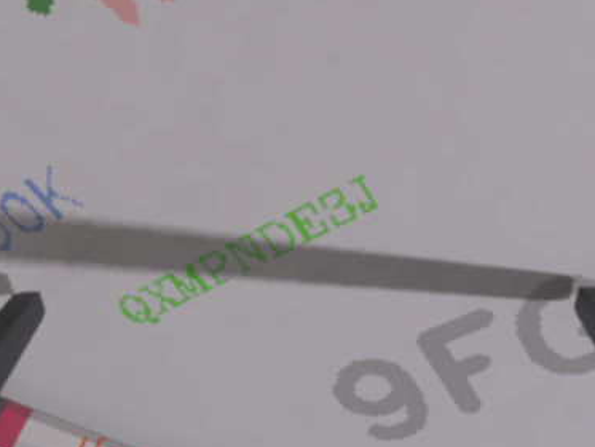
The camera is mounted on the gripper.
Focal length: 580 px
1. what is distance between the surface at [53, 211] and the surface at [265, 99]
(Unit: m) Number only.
0.044
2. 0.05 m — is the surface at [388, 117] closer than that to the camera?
No
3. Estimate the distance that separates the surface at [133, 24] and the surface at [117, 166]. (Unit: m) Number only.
0.024
